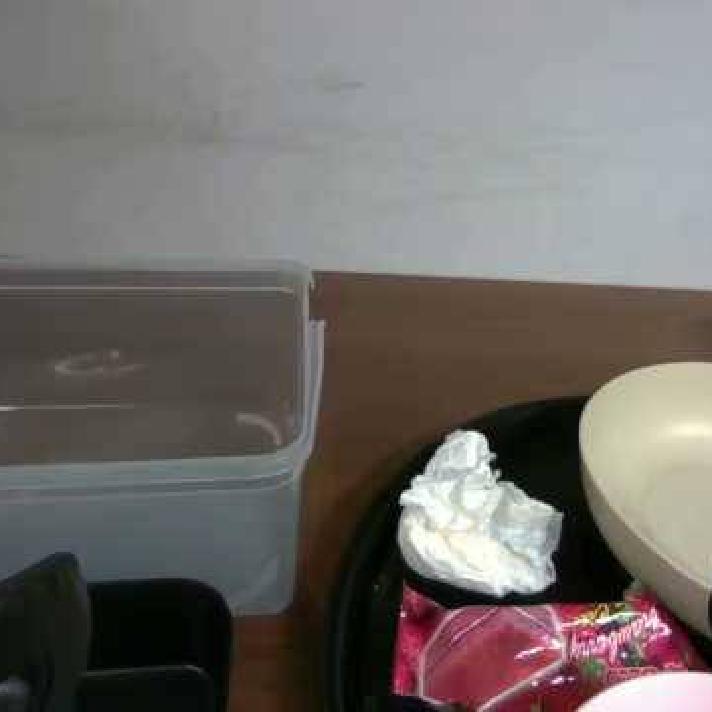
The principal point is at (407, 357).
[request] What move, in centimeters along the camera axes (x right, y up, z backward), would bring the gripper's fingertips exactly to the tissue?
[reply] (3.3, -4.7, -20.1)
